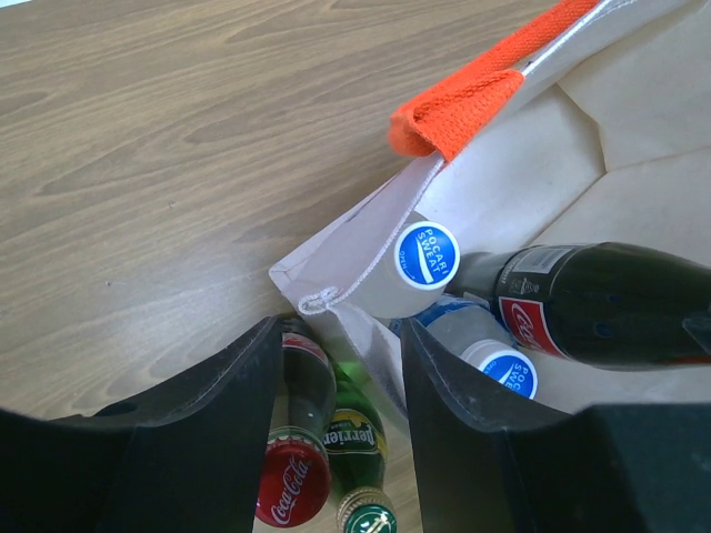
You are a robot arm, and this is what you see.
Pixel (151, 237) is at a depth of 35.7 cm.
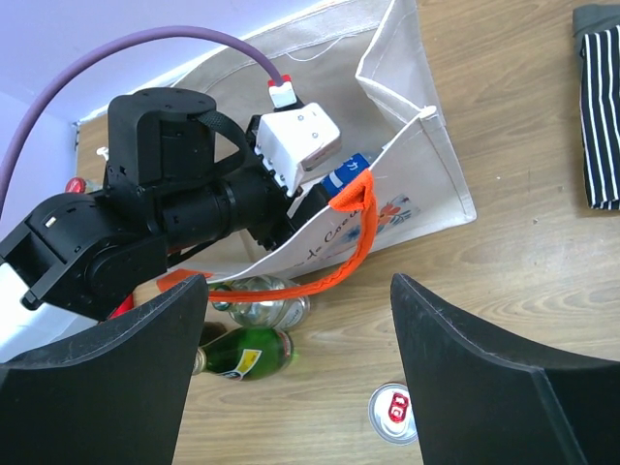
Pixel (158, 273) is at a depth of 28.2 cm.
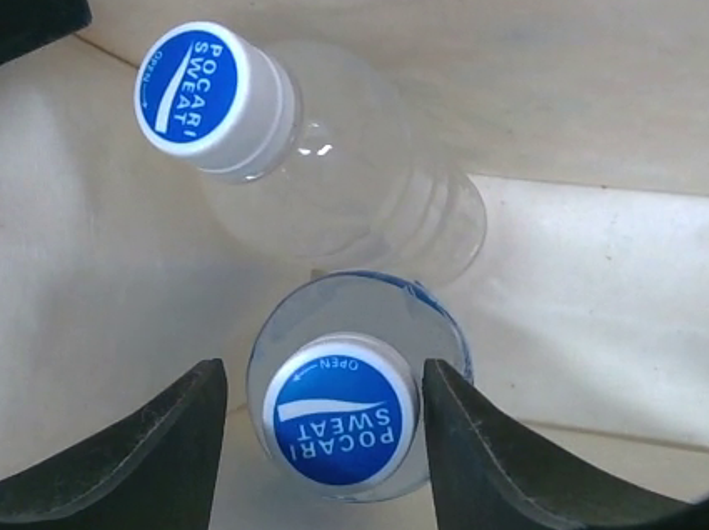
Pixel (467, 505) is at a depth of 9.1 cm.
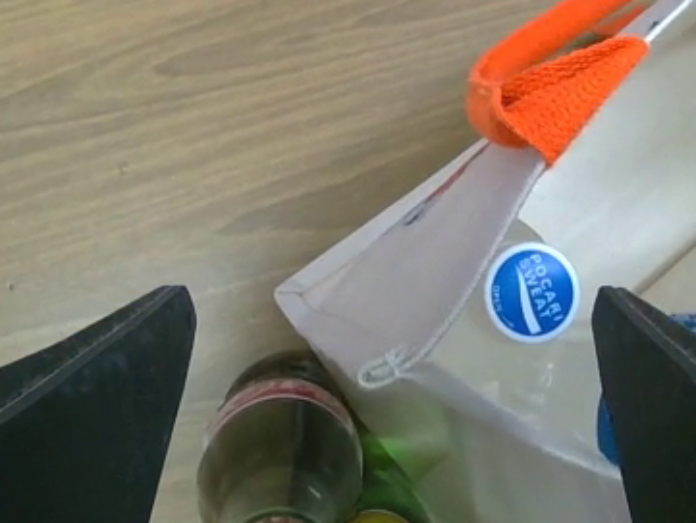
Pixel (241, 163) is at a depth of 41.4 cm.
